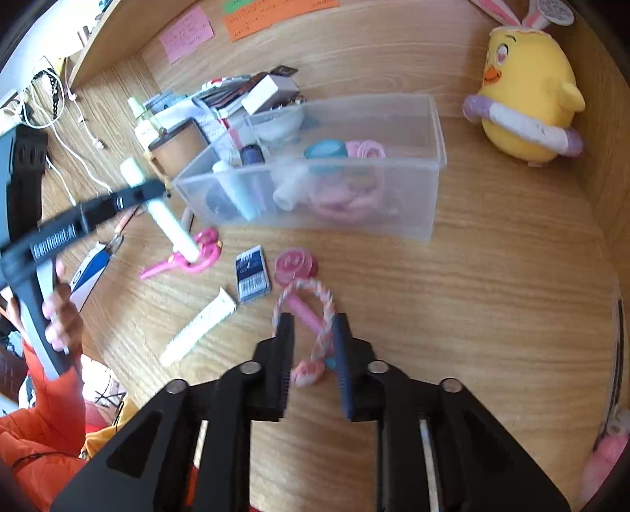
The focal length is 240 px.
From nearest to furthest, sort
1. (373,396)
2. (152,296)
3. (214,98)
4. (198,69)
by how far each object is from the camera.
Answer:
(373,396)
(152,296)
(214,98)
(198,69)

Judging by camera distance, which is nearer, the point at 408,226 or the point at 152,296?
the point at 408,226

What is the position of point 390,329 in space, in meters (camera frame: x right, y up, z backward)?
(0.051, -0.043, -0.146)

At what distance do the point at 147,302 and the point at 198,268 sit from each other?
86 millimetres

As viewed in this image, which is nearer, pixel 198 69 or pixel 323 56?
pixel 323 56

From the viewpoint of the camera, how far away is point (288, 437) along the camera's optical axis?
0.120 m

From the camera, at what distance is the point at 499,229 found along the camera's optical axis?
0.521ft

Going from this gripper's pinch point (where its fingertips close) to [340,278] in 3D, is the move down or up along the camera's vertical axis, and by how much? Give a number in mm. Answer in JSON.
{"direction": "up", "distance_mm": 23}

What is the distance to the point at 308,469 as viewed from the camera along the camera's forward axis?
0.103 metres

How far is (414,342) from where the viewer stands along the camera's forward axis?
0.443 feet

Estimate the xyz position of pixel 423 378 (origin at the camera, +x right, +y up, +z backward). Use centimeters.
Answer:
(6.6, -6.9, -12.0)

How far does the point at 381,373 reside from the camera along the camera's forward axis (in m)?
0.072

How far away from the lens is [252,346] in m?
0.167

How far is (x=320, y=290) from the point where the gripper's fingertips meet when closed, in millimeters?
49

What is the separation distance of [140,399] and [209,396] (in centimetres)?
17.6

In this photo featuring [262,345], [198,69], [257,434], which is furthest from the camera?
[198,69]

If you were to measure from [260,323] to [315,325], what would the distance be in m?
0.045

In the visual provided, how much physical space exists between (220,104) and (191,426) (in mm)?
406

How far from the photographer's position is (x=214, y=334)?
0.183 meters

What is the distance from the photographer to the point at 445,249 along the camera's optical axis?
16.7 cm

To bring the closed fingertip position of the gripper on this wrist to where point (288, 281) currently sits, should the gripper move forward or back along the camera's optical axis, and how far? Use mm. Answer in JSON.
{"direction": "forward", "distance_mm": 57}

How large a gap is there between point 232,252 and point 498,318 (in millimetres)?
240

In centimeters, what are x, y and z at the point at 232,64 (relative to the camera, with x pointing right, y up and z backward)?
(-14.9, 37.8, -33.7)

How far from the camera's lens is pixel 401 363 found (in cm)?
13.0

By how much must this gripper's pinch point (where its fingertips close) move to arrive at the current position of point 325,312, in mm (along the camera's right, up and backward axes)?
(9, 1, -34)

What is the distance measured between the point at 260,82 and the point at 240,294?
32.6 centimetres
